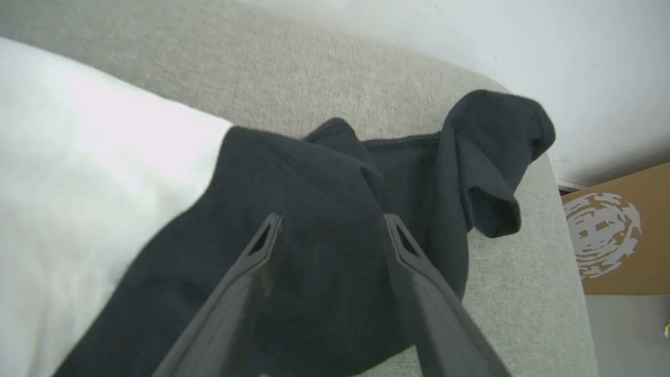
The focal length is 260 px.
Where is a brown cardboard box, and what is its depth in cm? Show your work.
Location: (617, 212)
Opposite edges: (616, 179), (616, 294)
Apparent size = 294 - 179 = 115 px
Physical size: about 23.7 cm
Distance from the camera = focal length * physical size / apparent size = 260 * 23.7 / 115 = 53.6 cm
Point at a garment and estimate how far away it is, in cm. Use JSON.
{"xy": [440, 178], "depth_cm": 17.1}
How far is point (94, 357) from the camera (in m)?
0.105
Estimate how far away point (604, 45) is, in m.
0.285
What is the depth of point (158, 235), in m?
0.126
